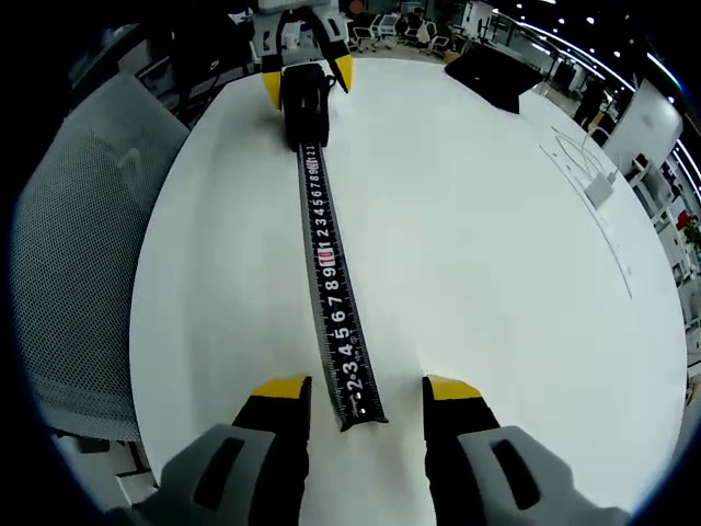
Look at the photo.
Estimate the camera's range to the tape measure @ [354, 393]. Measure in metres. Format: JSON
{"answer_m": 0.11}

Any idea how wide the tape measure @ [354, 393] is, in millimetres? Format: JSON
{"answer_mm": 26}

